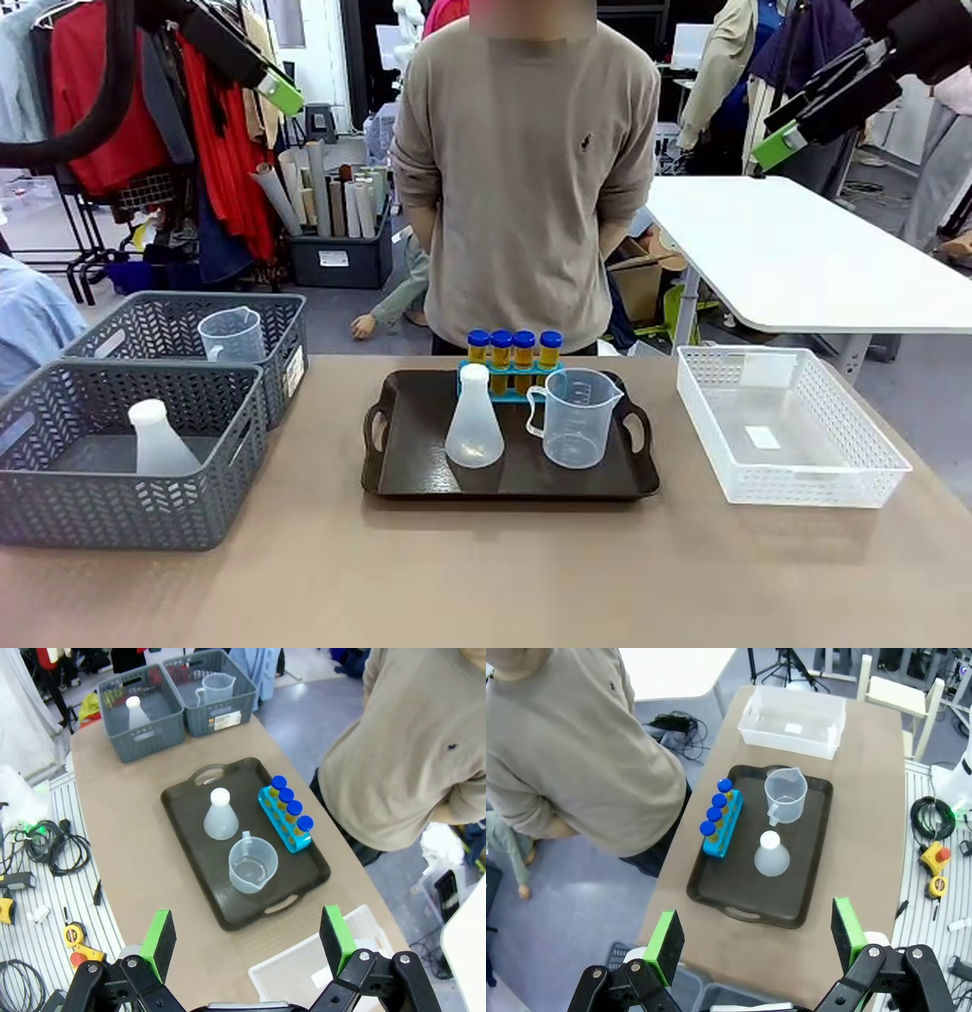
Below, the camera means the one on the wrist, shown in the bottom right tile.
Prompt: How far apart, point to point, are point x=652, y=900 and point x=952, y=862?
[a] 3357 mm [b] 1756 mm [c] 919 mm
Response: [c] 919 mm

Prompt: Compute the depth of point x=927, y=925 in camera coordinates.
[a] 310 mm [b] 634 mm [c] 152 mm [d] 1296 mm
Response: [b] 634 mm

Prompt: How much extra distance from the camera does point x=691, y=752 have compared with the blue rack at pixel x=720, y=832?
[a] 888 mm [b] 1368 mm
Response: [b] 1368 mm

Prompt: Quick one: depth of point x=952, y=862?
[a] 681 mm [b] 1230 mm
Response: [a] 681 mm

